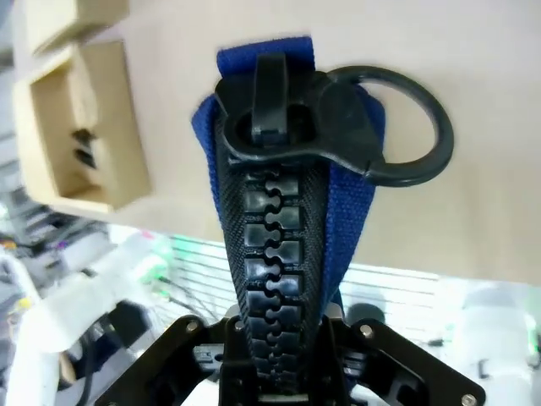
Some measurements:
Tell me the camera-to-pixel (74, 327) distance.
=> 19.9 inches
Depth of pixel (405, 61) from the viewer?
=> 9.5 inches
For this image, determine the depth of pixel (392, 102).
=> 10.4 inches
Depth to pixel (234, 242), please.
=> 2.9 inches
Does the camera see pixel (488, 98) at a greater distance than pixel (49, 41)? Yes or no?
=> no
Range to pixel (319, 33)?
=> 10.4 inches
